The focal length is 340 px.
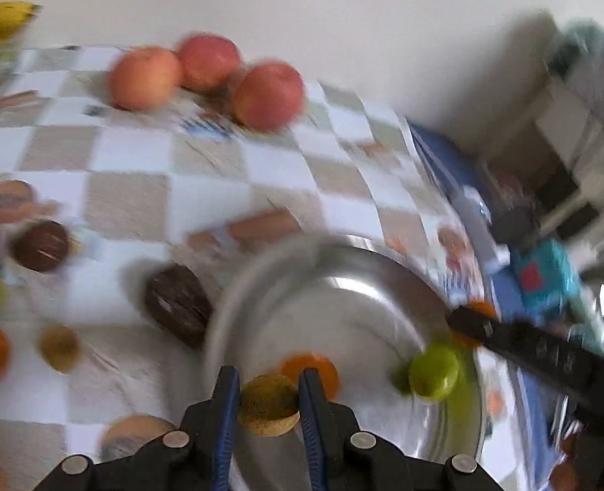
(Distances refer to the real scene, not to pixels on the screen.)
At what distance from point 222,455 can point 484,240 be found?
1.439ft

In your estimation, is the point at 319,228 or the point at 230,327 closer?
the point at 230,327

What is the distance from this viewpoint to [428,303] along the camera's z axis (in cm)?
28.0

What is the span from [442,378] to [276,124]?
27.7 centimetres

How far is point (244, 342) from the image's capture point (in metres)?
0.202

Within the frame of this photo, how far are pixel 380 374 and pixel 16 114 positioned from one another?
1.342ft

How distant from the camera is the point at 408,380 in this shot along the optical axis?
0.253 m

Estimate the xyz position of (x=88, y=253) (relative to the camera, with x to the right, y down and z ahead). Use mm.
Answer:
(-142, 2, 192)

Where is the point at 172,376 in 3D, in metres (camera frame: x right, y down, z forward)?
(-0.076, 0.077, 0.177)

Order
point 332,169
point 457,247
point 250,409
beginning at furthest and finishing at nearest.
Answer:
point 457,247 → point 332,169 → point 250,409

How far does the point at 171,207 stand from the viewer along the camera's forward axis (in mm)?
238

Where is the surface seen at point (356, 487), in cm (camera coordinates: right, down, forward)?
(1.3, 5.2, 5.8)

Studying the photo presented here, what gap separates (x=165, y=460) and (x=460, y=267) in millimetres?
374

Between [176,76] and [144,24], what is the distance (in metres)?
0.157

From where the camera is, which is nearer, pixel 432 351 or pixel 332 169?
pixel 432 351

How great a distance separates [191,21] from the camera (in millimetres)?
350

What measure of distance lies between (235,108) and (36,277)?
0.243 metres

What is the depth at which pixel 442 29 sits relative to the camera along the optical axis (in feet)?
1.391

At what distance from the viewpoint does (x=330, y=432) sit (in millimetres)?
74

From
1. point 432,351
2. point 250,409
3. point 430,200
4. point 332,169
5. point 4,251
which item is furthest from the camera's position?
point 430,200

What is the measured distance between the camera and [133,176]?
0.236 metres

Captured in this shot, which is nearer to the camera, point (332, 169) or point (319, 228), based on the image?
point (319, 228)

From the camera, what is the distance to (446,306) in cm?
27.6
